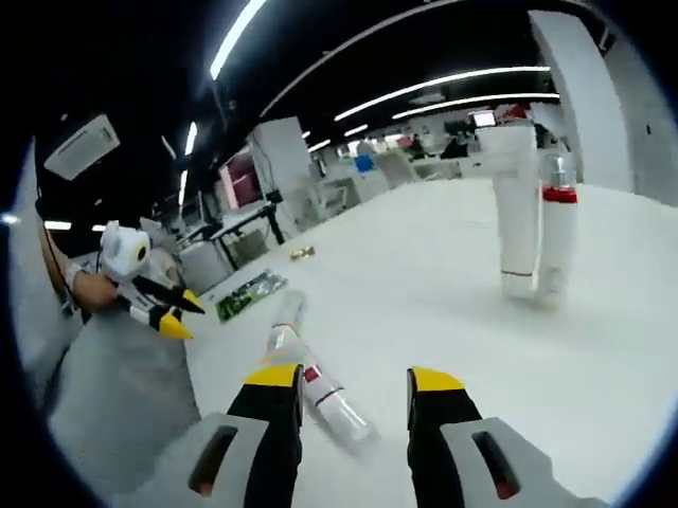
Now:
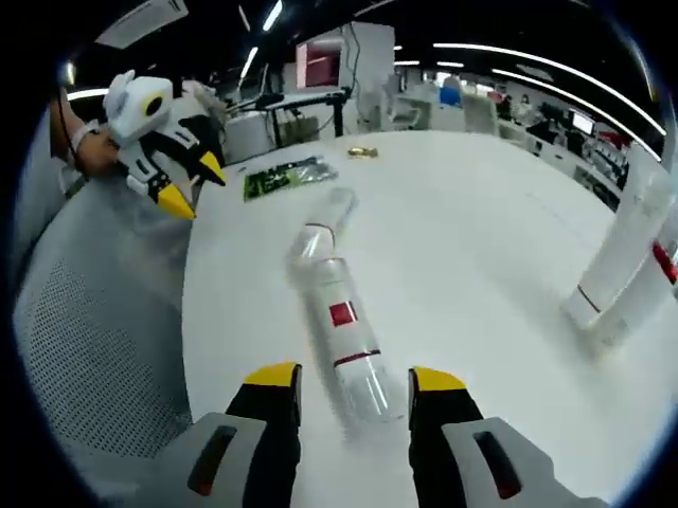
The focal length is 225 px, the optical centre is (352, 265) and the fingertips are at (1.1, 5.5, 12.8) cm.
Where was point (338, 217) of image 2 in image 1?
[294, 315]
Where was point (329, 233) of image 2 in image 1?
[291, 329]
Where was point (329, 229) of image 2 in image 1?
[290, 326]
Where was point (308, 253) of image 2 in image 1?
[279, 346]
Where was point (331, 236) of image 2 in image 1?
[293, 332]
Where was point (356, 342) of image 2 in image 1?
[325, 387]
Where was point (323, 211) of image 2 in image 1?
[283, 313]
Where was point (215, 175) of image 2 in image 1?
[195, 306]
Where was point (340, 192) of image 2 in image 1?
[292, 295]
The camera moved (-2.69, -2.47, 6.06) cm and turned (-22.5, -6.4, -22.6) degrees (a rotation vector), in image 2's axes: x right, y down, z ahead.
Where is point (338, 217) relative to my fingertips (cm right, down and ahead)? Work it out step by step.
In image 1: (294, 315)
Lens distortion: too large to triangulate
Depth by eye ≈ 21.3 cm
Right of the camera = (x − centre x) × depth ÷ focal length = (338 − 352) × 21.3 ÷ 225 = -1.3 cm
Down from the camera = (y − centre y) × depth ÷ focal length = (217 − 265) × 21.3 ÷ 225 = -4.5 cm
From the fingertips = (right, down, depth) − fingertips = (-1.3, -4.5, 21.3) − (1.1, 5.5, 12.8) = (-2.4, -10.0, 8.5) cm
Between the fingers? no
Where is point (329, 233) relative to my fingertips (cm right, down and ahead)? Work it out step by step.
In image 1: (291, 329)
Lens distortion: too large to triangulate
Depth by eye ≈ 20.0 cm
Right of the camera = (x − centre x) × depth ÷ focal length = (329 − 352) × 20.0 ÷ 225 = -2.0 cm
Down from the camera = (y − centre y) × depth ÷ focal length = (233 − 265) × 20.0 ÷ 225 = -2.8 cm
From the fingertips = (right, down, depth) − fingertips = (-2.0, -2.8, 20.0) − (1.1, 5.5, 12.8) = (-3.1, -8.3, 7.2) cm
Between the fingers? no
